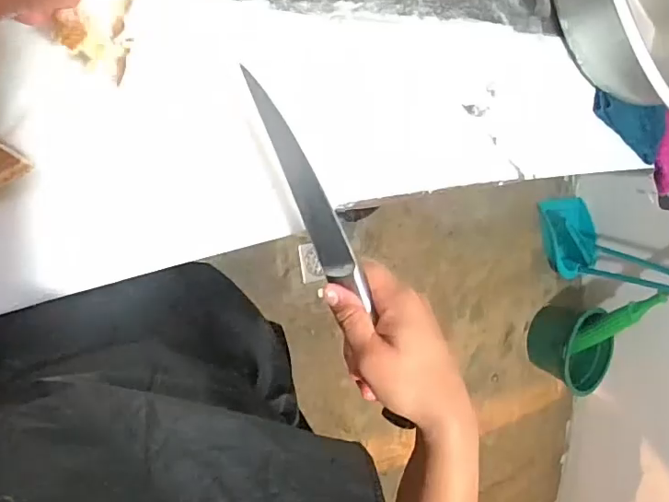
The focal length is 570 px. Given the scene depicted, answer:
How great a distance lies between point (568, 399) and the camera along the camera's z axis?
1.856m

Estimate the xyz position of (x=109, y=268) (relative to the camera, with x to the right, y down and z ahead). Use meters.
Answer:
(-0.149, 0.010, 0.353)

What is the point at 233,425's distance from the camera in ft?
0.824

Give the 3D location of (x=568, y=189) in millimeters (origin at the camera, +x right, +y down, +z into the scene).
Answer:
(768, -208, 1698)

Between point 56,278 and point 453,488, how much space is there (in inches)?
11.62

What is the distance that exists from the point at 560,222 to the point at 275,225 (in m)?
1.509

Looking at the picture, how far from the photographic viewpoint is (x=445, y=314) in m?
1.704

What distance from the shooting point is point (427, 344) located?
351 millimetres

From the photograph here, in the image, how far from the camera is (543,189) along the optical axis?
66.22 inches

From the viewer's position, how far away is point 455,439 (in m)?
0.342

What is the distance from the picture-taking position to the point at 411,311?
35.6cm

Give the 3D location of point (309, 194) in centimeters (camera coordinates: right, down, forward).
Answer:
(-1.5, -3.5, 36.1)

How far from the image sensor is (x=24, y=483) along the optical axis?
17.2cm

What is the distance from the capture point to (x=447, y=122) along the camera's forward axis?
18.94 inches

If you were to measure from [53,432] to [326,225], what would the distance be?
0.215m
